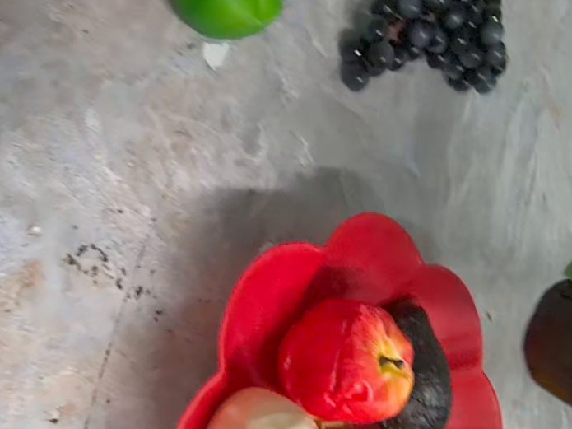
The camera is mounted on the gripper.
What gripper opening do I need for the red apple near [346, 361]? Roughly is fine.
7 cm

